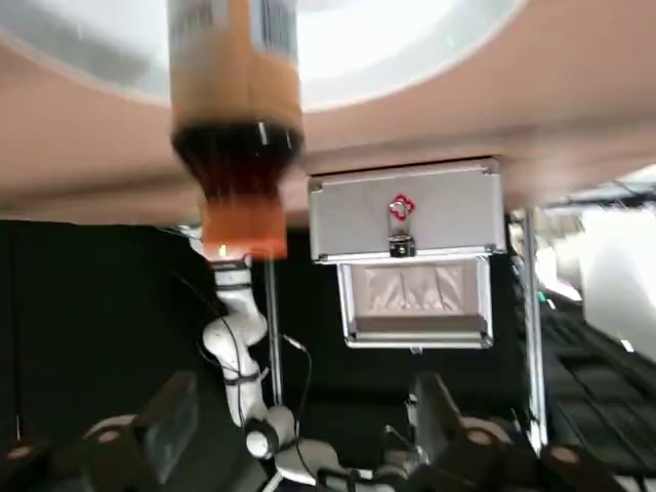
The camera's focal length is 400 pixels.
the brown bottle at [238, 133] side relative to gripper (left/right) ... left
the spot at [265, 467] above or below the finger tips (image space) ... below
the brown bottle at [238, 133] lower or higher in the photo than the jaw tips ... higher
